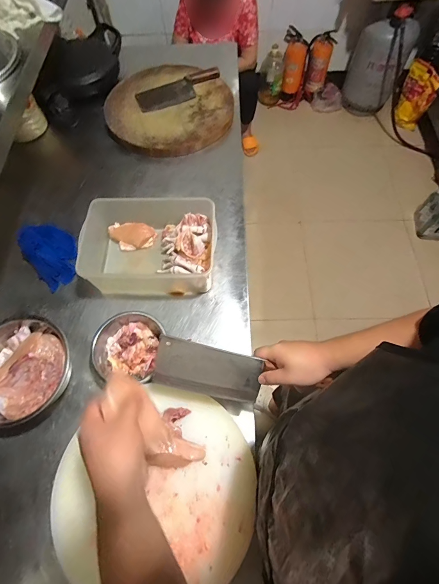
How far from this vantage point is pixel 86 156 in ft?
3.597

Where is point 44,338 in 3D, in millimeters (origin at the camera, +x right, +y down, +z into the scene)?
(-381, 101, 675)

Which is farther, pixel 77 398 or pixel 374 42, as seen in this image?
pixel 374 42

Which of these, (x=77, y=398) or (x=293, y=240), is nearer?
(x=77, y=398)

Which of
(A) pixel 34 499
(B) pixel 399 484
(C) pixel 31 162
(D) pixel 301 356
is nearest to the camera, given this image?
(B) pixel 399 484

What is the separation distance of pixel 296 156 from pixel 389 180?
57.1 centimetres

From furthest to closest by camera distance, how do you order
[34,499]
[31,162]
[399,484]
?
[31,162]
[34,499]
[399,484]

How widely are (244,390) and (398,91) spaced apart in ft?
7.886

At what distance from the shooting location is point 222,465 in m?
0.582

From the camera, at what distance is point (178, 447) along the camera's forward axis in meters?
0.568

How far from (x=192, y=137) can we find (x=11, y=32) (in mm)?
495

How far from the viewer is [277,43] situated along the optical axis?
6.500 ft

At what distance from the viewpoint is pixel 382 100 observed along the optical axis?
2004 mm

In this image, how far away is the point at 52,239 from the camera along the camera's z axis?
2.716 ft

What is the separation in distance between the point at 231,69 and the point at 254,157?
760 mm

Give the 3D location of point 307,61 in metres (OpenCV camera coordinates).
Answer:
(0.586, -1.541, 2.071)

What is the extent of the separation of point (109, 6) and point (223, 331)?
224.0cm

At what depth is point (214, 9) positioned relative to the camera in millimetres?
1570

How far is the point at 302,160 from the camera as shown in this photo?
6.351ft

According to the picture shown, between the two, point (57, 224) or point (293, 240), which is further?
point (293, 240)

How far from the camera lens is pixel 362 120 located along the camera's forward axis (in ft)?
6.869

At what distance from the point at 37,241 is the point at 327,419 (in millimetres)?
802

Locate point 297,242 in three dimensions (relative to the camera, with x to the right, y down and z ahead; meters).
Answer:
(0.438, -0.280, 1.744)
